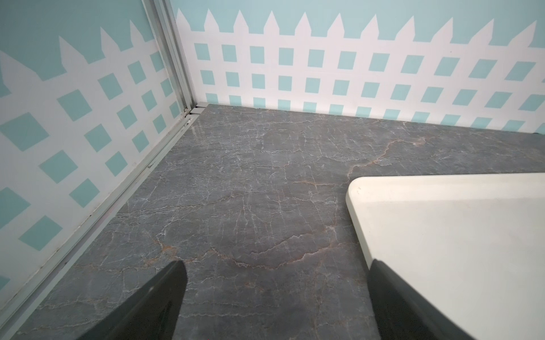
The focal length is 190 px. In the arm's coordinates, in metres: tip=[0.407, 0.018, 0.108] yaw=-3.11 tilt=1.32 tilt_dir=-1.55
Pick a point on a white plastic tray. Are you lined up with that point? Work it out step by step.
White plastic tray: pixel (455, 230)
Where the gripper would land if it went straight down: (272, 322)
Offset right in the image: about 0.207 m
Offset up in the image: about 0.077 m
Image right, in the arm's axes = (cos(yaw), sin(yaw)) = (cos(-3.11), sin(-3.11)) = (-1.000, -0.032)
Image up, in the arm's axes = (-sin(yaw), cos(yaw)) = (0.032, -1.000)
Move = offset right * image right + offset up * image up = 0.207 * (-1.000, -0.032) + 0.077 * (0.032, -1.000) = (-0.205, -0.084) m
New position = tip + move = (0.407, 0.018) + (-0.205, -0.084) = (0.202, -0.066) m
Length of the move = sqrt((-0.205)^2 + (-0.084)^2) = 0.222 m
Lined up (within 0.02 m)? 0.222 >= 0.02, so no
